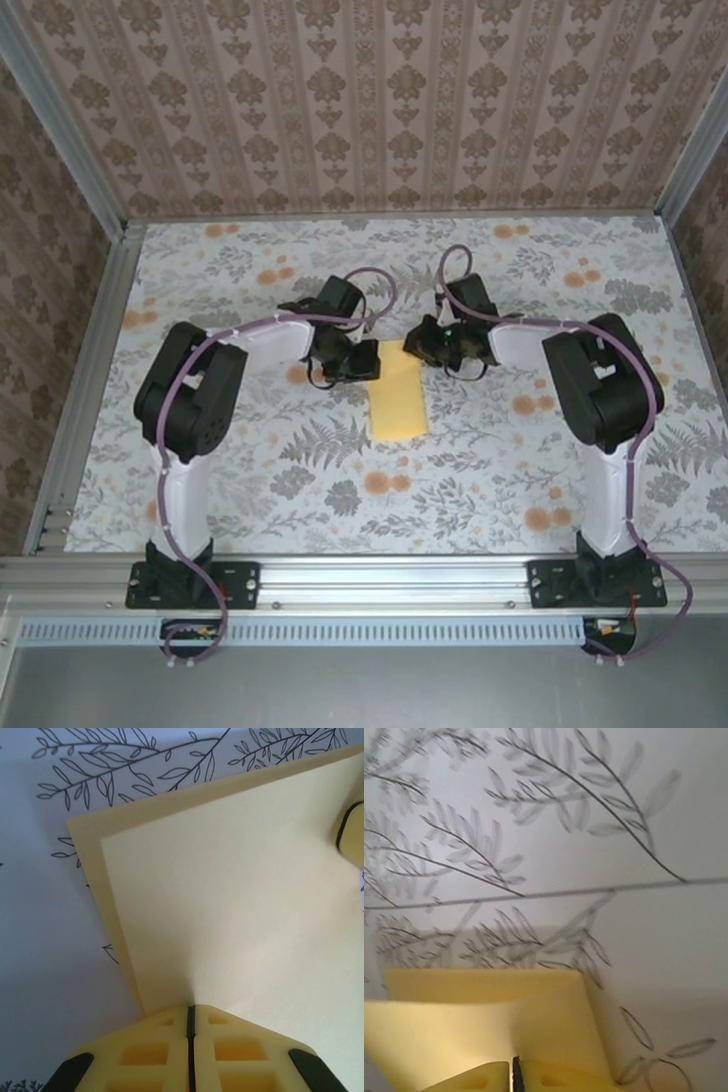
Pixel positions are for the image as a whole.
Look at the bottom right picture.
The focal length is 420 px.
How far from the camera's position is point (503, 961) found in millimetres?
106

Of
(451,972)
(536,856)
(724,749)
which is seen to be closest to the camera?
(724,749)

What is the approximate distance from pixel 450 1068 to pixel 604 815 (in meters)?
0.077

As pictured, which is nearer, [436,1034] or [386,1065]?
[436,1034]

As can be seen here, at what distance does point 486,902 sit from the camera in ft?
0.351

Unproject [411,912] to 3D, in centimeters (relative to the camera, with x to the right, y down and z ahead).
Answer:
(-4.3, 0.1, 13.0)

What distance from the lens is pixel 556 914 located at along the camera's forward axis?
0.093 metres

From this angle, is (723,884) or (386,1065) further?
(386,1065)

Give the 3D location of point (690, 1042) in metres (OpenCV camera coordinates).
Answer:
(0.026, 0.024, 0.078)

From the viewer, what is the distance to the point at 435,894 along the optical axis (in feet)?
0.395

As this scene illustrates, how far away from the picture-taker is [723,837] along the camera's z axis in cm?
6.9

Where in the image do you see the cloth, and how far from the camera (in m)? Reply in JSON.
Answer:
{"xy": [644, 794], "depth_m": 0.076}

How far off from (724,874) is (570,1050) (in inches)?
1.84

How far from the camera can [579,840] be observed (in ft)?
0.282

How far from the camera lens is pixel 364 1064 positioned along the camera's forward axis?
6.83 inches

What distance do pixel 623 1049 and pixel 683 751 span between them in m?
0.058

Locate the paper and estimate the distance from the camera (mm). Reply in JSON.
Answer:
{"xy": [474, 1022], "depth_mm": 97}

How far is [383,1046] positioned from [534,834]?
0.286 ft

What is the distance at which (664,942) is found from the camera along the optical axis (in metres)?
0.078
